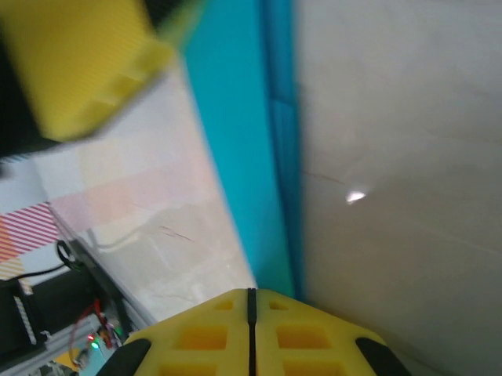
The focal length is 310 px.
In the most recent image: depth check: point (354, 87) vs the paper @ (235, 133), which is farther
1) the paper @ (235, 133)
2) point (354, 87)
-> 1)
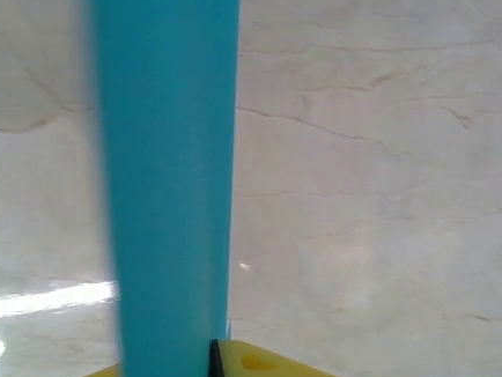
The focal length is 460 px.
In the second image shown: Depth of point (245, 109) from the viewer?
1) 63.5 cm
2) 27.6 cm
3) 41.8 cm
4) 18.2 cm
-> 4)
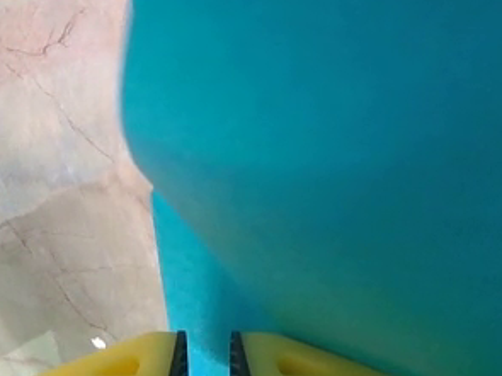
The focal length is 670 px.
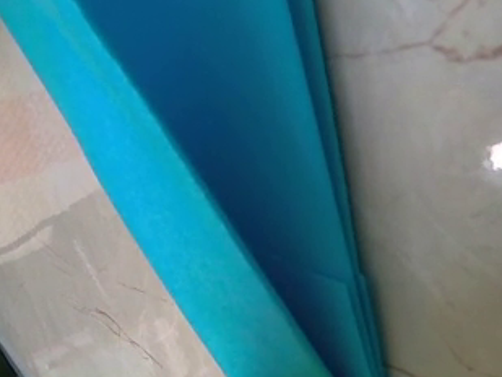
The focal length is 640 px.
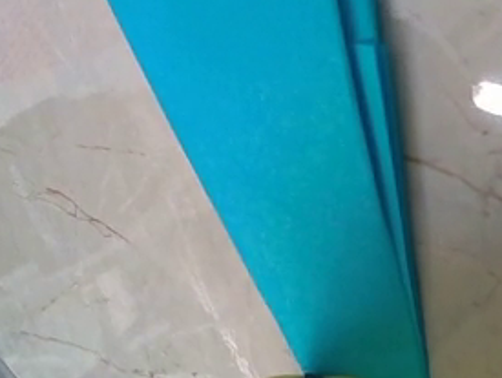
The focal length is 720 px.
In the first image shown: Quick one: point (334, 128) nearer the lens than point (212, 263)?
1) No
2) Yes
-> 2)
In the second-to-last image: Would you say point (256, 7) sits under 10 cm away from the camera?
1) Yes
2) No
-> 1)
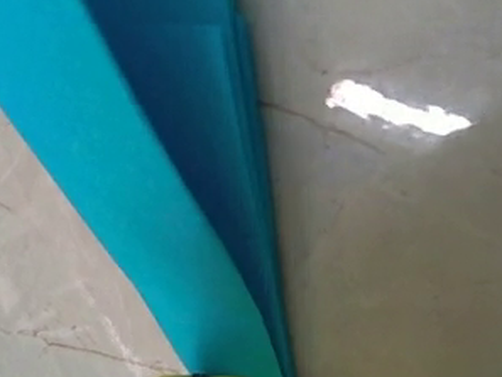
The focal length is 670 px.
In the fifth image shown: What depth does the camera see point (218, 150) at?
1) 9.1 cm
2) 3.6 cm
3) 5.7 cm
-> 1)
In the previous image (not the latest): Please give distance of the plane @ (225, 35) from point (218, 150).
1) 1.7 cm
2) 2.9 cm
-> 1)
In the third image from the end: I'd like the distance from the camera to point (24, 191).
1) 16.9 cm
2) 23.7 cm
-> 1)
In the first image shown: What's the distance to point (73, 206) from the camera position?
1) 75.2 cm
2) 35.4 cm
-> 2)
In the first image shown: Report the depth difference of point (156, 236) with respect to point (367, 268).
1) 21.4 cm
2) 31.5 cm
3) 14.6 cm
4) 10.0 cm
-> 4)
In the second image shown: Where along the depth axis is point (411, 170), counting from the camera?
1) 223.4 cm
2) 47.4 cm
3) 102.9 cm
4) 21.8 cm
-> 4)
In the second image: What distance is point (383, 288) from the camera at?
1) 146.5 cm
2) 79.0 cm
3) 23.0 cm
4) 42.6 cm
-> 3)
